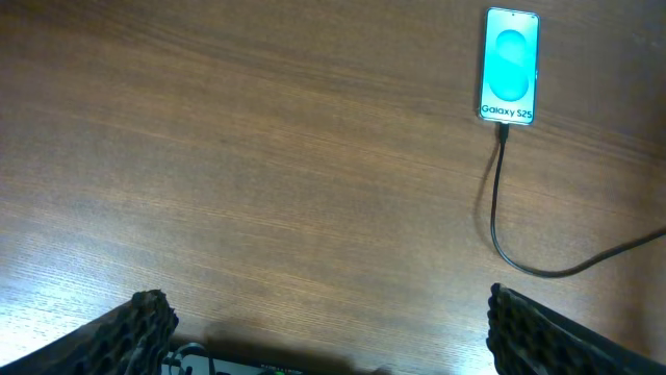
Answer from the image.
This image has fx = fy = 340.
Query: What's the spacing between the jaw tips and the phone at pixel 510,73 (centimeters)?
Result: 43.2 cm
